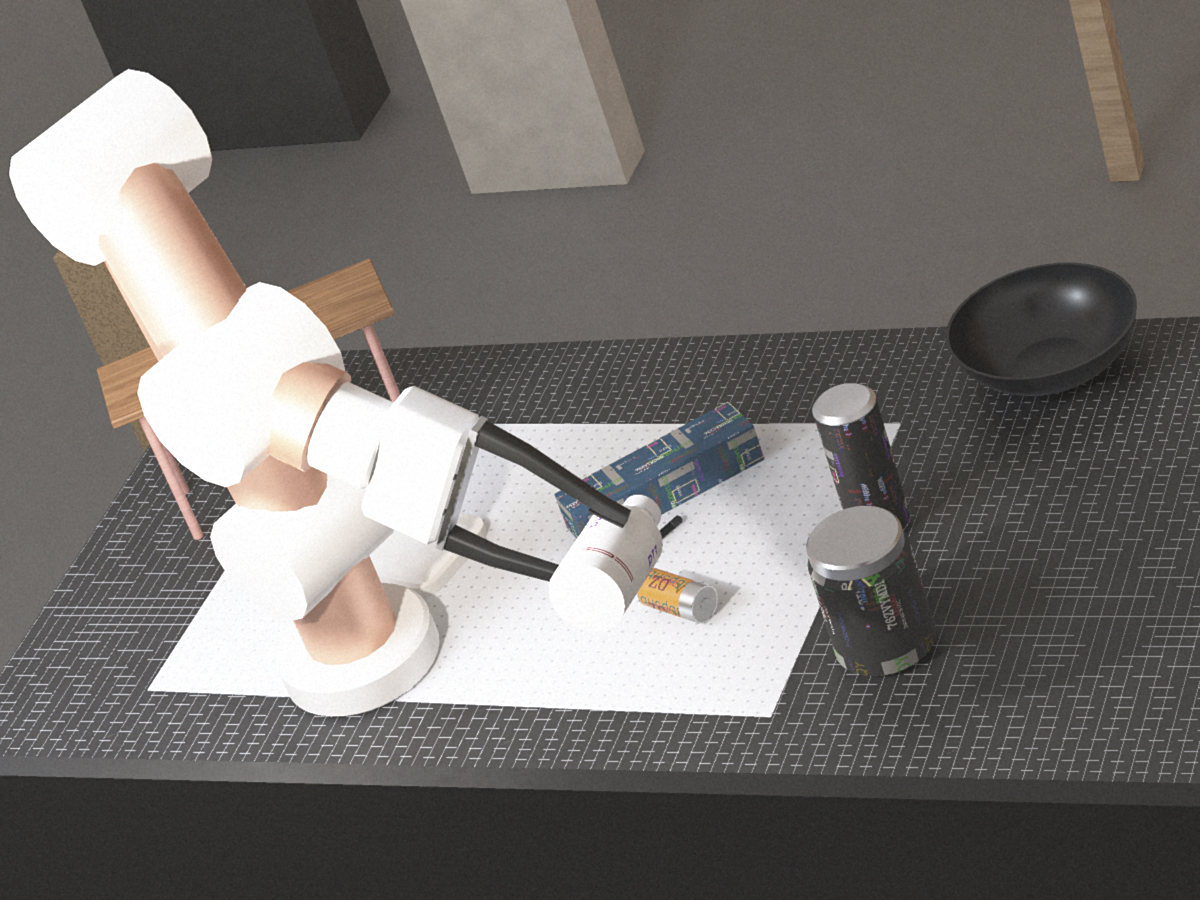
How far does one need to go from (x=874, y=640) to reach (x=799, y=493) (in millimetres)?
274

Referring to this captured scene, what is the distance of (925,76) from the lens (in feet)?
15.584

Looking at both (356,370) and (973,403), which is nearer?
(973,403)

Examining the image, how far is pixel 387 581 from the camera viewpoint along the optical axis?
108.17 inches

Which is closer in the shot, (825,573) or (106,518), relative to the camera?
(825,573)

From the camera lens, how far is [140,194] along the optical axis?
237.0cm

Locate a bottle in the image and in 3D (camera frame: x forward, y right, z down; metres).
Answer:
(607, 567), at (2.243, 0.005, 0.084)

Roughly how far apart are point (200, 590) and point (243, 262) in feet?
6.910

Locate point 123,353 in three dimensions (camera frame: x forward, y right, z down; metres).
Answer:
(4.268, -0.648, -0.131)

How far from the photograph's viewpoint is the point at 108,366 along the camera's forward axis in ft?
9.474

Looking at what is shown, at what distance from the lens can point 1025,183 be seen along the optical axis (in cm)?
444.0

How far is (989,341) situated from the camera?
2.770 m

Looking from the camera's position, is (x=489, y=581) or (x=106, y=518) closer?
(x=489, y=581)

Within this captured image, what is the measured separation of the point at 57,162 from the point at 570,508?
58.2 cm

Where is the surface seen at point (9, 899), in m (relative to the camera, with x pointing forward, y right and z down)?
(2.402, -0.452, 0.344)

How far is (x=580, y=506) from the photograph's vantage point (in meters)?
2.705

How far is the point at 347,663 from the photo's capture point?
2631 millimetres

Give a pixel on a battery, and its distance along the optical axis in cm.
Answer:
(678, 596), 258.6 cm

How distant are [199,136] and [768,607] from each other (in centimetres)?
60.6
